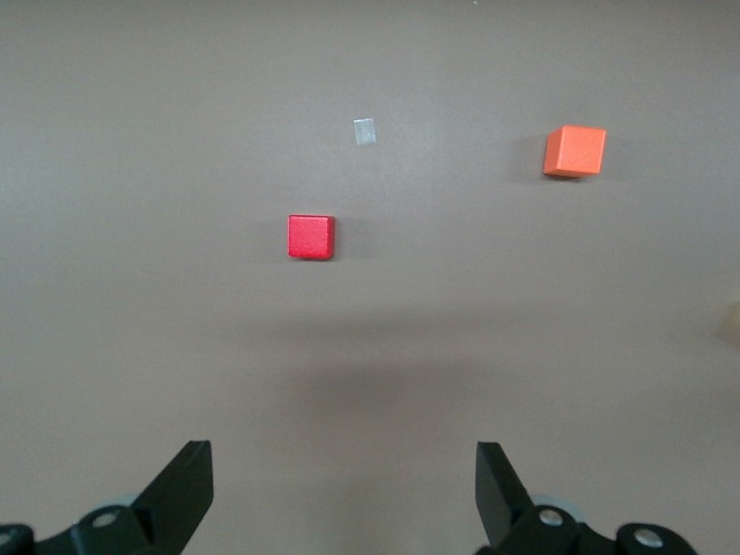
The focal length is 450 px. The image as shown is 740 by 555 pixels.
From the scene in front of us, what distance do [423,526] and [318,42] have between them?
2.139 feet

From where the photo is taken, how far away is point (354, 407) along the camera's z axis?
601 mm

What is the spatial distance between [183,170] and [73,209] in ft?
0.51

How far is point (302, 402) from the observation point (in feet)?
1.97

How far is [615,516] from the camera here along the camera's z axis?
0.62m

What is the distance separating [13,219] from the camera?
572mm

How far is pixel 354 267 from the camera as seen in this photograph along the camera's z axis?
22.55 inches

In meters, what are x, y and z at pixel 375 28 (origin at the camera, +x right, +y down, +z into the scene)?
(0.002, -0.301, 0.527)

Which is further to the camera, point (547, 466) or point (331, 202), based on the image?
point (547, 466)

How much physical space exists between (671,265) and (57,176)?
2.579ft

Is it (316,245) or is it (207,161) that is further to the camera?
(207,161)

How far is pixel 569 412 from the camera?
1.957 ft

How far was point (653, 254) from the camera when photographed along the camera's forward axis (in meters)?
0.56

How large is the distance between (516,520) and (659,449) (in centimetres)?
62.6

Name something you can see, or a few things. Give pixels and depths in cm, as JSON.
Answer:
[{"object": "red block", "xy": [311, 236], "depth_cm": 52.0}]

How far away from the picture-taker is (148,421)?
611mm

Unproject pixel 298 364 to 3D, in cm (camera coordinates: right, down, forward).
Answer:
(-9.9, 10.9, 59.4)
